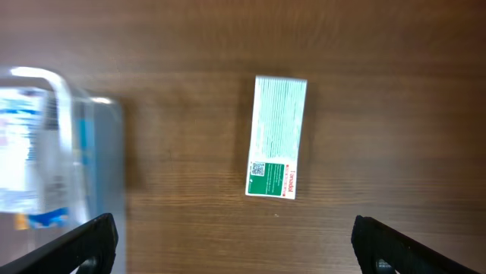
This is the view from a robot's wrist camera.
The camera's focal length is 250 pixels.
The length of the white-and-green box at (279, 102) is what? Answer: 119 mm.
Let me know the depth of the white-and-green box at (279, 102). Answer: 245 mm.
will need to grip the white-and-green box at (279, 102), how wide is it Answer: 48 mm.
